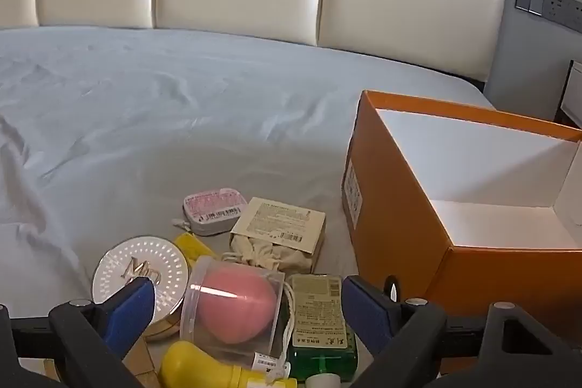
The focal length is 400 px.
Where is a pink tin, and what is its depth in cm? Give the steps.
Position in the image: (214, 208)
Opposite edges: (184, 217), (244, 207)
Apparent size = sqrt((244 - 184)^2 + (217 - 207)^2) = 61 px
True size ≈ 5.7 cm
Depth = focal length * true size / apparent size = 400 * 5.7 / 61 = 37.4 cm
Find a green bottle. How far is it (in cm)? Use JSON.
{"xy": [320, 324], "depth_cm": 25.4}
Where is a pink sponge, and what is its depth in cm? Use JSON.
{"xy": [232, 308], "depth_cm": 24.4}
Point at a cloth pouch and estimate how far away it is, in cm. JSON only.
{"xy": [269, 254], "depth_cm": 30.7}
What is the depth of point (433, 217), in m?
0.199
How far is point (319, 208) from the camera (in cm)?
40.2
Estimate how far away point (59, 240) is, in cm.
33.2
